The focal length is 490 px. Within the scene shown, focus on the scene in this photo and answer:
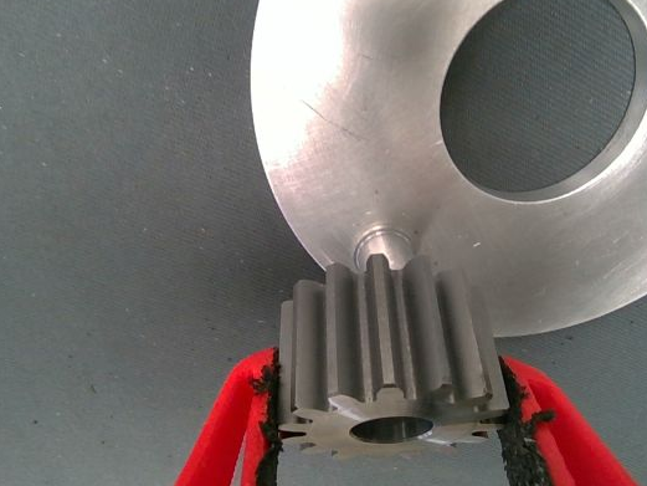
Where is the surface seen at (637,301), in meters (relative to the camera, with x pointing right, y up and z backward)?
(0.098, -0.018, -0.146)

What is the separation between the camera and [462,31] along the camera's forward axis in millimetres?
107

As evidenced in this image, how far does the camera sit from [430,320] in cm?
8.0

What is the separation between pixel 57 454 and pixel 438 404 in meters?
0.151

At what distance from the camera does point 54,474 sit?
0.173 meters

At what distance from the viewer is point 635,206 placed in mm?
125

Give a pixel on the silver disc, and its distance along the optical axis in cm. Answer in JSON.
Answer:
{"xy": [345, 162], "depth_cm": 11.9}

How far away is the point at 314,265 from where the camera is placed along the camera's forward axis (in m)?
0.136

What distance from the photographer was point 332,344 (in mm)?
80

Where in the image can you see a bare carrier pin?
(379, 249)

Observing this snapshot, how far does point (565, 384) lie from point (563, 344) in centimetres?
1.8

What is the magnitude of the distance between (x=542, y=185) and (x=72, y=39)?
0.120m

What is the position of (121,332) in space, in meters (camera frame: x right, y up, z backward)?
(-0.061, -0.027, -0.146)

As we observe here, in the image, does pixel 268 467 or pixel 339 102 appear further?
pixel 339 102

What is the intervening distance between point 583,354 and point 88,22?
169 mm

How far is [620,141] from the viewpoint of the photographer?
0.398 ft

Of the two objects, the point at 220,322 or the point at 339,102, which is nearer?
the point at 339,102

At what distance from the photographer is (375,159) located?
11.9cm

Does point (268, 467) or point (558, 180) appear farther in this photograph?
point (558, 180)
